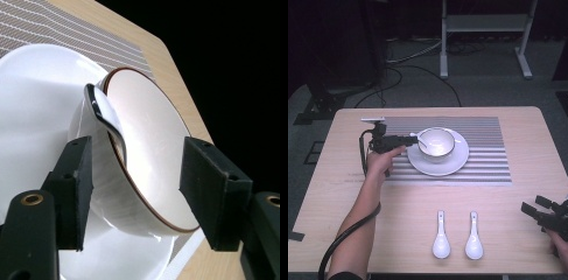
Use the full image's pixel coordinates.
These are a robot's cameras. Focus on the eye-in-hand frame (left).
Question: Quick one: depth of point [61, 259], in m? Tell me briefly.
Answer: Point [61, 259] sits 0.134 m from the camera.

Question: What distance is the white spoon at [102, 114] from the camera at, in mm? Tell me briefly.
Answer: Looking through the camera, the white spoon at [102, 114] is about 96 mm away.

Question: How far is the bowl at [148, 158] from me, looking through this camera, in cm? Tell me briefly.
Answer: From the lens, the bowl at [148, 158] is about 21.5 cm away.

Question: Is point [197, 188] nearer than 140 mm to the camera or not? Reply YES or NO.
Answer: YES

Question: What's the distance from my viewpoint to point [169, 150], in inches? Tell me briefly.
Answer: From the viewpoint of this photo, point [169, 150] is 8.5 in away.

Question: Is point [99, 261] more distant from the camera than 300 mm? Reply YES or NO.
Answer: NO

